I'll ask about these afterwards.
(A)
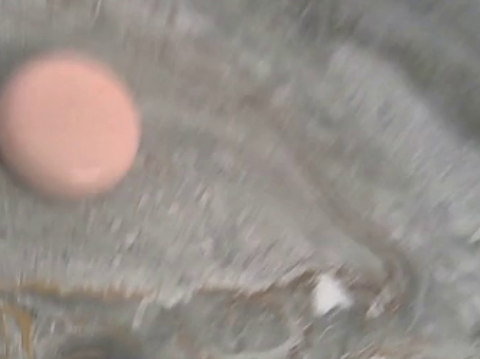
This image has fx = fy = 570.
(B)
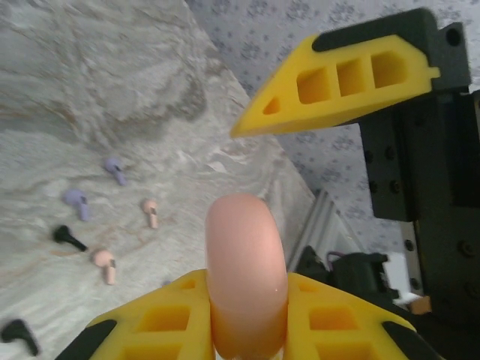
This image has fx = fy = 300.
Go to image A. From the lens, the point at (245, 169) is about 244 millimeters away.
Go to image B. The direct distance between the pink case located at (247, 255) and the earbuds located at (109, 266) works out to 255 millimeters.
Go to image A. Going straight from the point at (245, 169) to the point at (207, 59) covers 50 millimeters.
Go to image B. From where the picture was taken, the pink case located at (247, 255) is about 69 millimeters away.
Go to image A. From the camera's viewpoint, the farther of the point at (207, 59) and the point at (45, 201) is the point at (207, 59).
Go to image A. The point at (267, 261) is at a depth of 237 millimeters.
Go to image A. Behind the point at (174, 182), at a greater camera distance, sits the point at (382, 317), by 45 millimeters.
